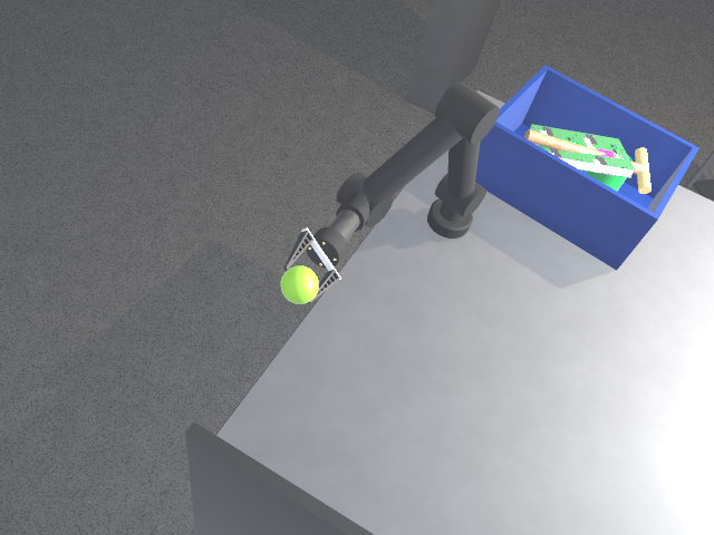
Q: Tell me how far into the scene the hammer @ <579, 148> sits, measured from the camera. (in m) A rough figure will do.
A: 1.4
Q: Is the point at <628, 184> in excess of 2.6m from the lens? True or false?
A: false
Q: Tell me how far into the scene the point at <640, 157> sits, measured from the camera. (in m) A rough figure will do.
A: 1.5
